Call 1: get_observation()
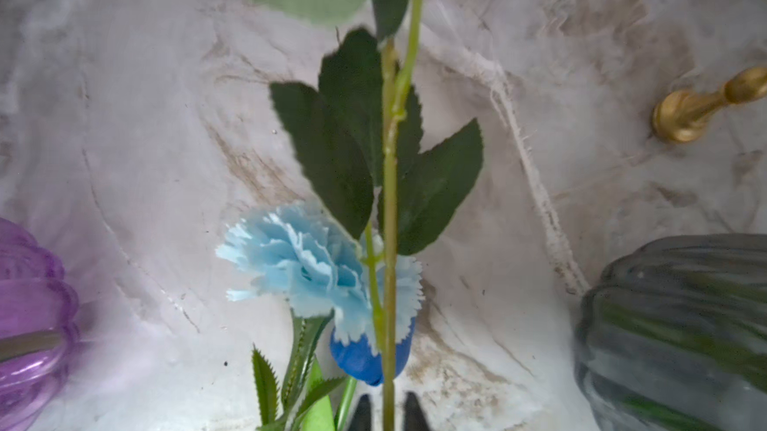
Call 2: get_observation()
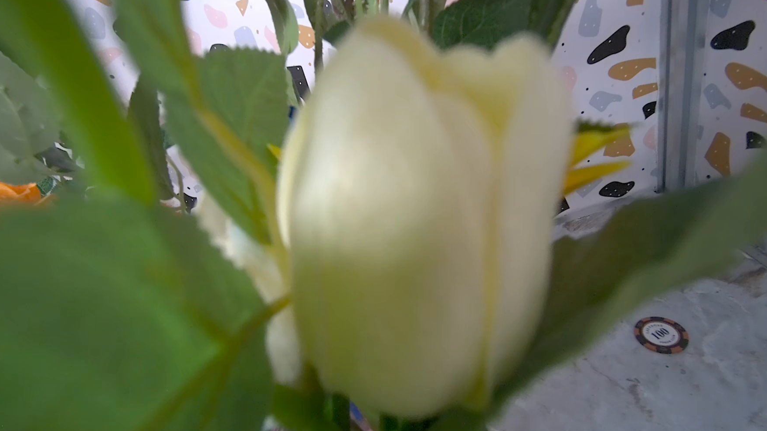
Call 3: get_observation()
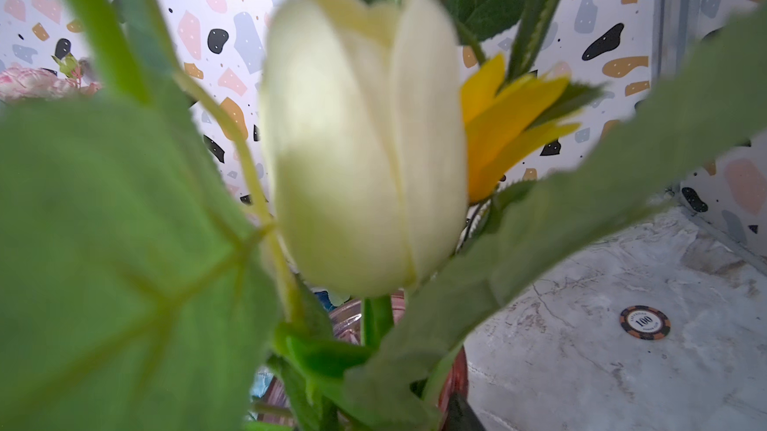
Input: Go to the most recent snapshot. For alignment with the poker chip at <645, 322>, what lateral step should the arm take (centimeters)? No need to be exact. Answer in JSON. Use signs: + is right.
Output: {"right_cm": 26}
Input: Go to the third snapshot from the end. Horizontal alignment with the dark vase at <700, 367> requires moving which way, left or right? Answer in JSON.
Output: {"result": "right"}
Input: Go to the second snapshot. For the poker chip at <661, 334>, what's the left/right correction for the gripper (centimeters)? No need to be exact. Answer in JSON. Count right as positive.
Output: {"right_cm": 27}
